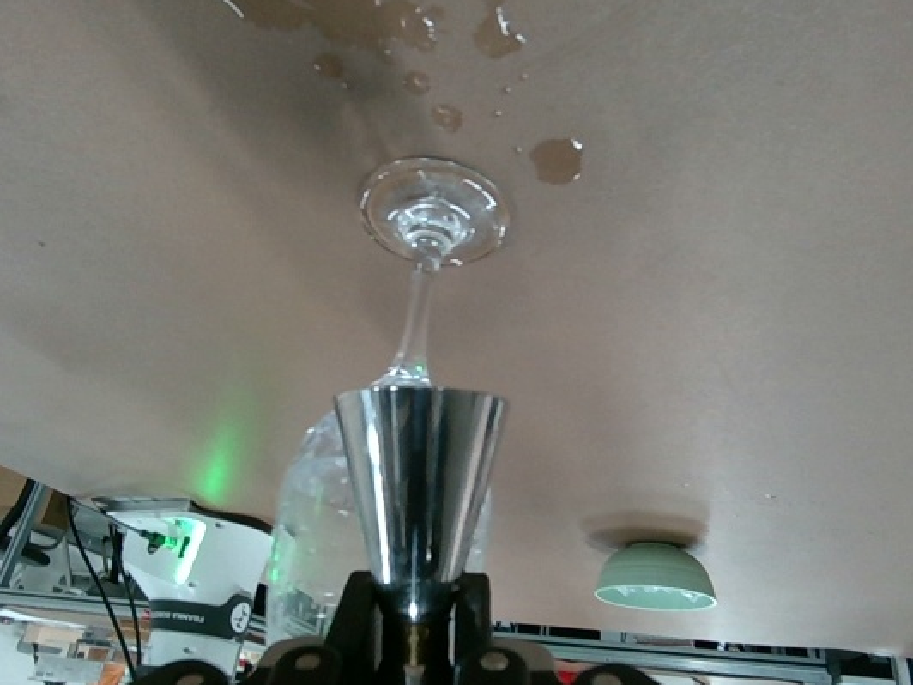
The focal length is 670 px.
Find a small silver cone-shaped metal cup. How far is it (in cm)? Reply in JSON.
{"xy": [421, 442], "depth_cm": 13.7}
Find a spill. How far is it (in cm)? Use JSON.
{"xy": [558, 158], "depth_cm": 27.0}
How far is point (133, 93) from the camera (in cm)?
26.4
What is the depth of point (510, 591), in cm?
110.3
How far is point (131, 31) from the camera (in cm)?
24.0
